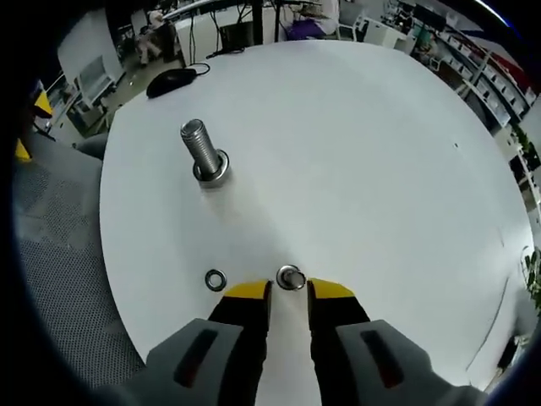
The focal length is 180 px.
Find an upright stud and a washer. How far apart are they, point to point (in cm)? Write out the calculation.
Upright stud: at (203, 150), depth ≈ 12.5 cm
Washer: at (290, 277), depth ≈ 13.2 cm
Difference in the image plane ≈ 12.0 cm
Depth difference = 13.2 − 12.5 = 0.7 cm
Total distance = √(difference in the image plane² + depth difference²) = √(12.0² + 0.7²) = 12.0 cm
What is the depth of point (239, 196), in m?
0.161
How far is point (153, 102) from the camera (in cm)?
23.7
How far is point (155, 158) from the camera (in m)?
0.181
